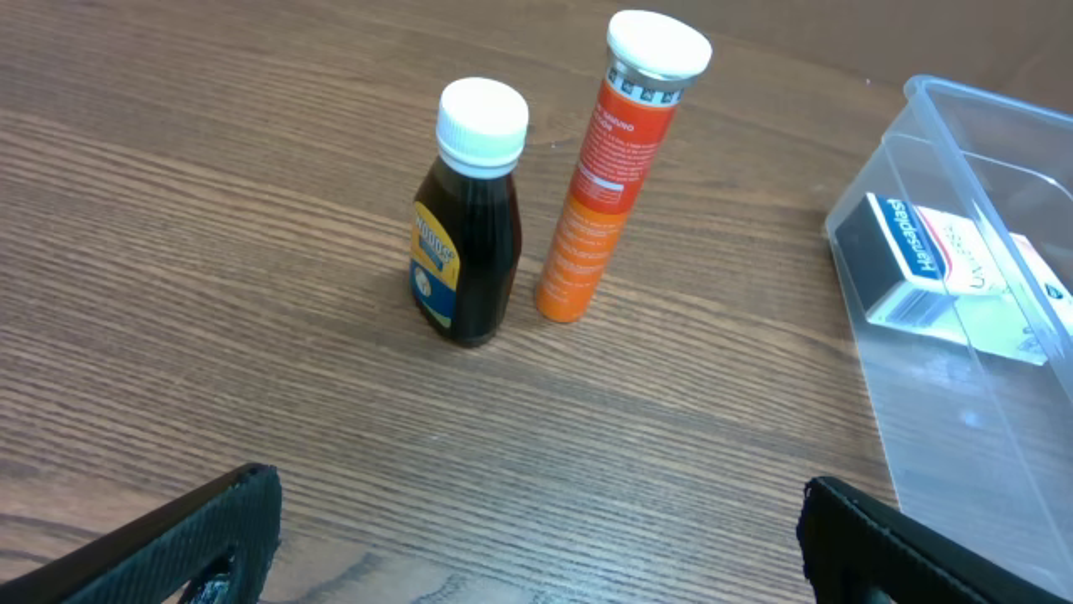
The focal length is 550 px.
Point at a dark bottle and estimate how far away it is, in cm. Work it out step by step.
Location: (466, 225)
Edges: (414, 208), (516, 213)
Span in pixels = sqrt((516 - 414)^2 + (213 - 208)^2) = 102 px
True span ≈ 4.0 cm
Depth = focal length * true span / span in pixels = 550 * 4.0 / 102 = 21.6 cm
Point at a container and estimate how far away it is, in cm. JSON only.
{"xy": [963, 344], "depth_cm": 22.9}
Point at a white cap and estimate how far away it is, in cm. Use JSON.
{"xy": [482, 124], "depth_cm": 17.2}
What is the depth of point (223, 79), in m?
0.34
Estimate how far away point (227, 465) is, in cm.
19.9
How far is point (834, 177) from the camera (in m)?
0.41
